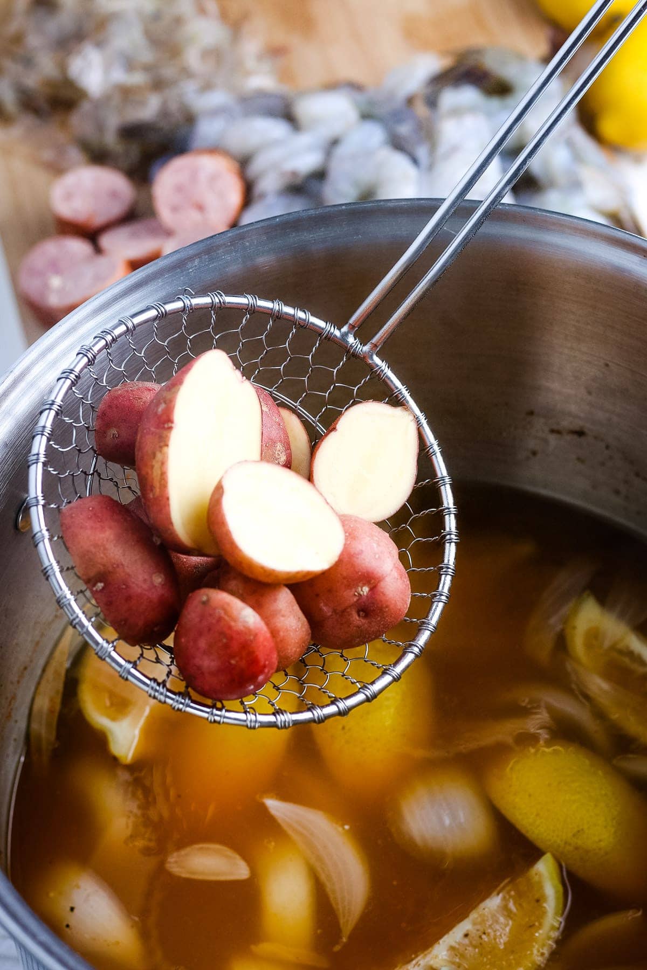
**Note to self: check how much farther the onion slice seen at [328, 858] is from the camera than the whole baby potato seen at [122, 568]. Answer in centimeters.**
6.6 centimeters

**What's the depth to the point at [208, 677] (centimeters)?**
37.6 centimeters

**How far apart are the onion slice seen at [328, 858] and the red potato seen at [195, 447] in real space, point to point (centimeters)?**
15.5 centimeters

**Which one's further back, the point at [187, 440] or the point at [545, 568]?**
the point at [545, 568]

